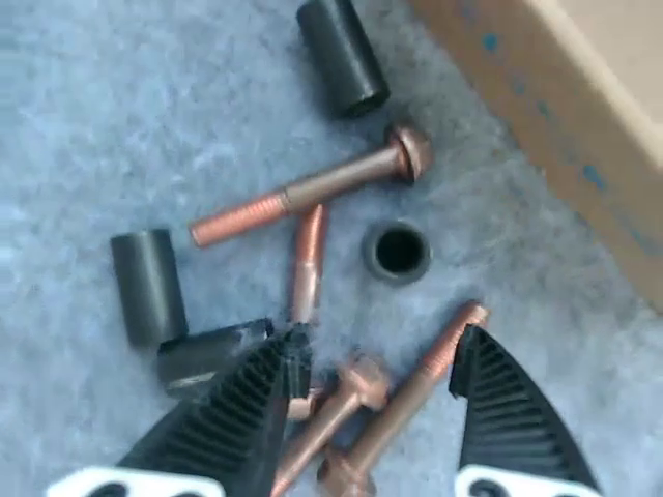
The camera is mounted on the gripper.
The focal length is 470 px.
Prompt: Compute the depth of the matte black sleeve @ column 342, row 47 in camera coordinates.
Response: about 14cm

Prompt: In this picture, how far from the camera is the long copper-coloured bolt @ column 312, row 191?
Response: about 14cm

Prompt: Which has the larger depth value, the shorter bolt shank @ column 306, row 264 or the spot at column 201, row 459?
Response: the shorter bolt shank @ column 306, row 264

Prompt: what is distance of the spot at column 514, row 121 to the camera
Response: about 14cm

Prompt: Guess how far the spot at column 42, row 242 is from the lens.
Response: about 15cm

